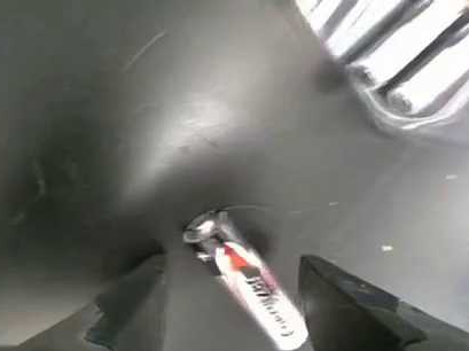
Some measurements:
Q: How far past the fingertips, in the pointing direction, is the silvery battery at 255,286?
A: 6 mm
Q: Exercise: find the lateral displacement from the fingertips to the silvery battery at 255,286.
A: 9 mm to the right
